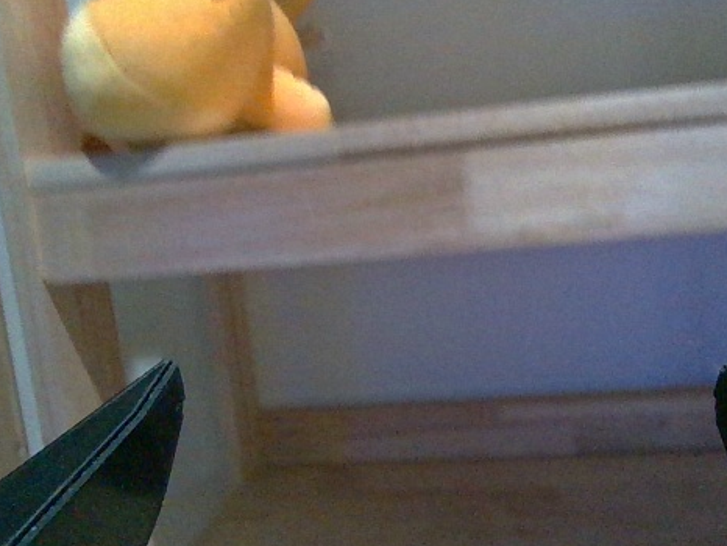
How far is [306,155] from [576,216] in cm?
13.8

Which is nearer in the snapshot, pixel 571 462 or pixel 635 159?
pixel 635 159

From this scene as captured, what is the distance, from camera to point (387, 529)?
0.543 metres

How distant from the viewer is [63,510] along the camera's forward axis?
71mm

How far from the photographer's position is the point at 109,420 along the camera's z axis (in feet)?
0.283

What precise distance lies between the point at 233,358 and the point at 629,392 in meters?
0.410

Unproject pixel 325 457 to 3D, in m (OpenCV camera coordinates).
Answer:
(-0.040, 0.196, 0.672)

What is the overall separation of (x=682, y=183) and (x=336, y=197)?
16.9 cm

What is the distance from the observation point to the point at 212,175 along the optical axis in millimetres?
327

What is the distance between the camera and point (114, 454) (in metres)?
0.081

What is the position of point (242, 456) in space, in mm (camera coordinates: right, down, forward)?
(-126, 192, 667)

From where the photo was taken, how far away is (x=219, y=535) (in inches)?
22.43

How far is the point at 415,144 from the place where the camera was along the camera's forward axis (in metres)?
0.305

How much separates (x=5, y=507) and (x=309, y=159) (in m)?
0.259

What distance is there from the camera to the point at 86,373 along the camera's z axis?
39.4 centimetres

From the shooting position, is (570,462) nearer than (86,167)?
No

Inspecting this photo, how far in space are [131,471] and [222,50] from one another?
28.9 cm

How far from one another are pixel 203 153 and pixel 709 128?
250 millimetres

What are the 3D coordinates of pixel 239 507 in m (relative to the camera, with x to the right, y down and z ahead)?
(-0.119, 0.226, 0.612)

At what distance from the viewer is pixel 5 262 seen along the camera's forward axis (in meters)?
0.361

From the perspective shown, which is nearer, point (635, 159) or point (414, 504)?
point (635, 159)
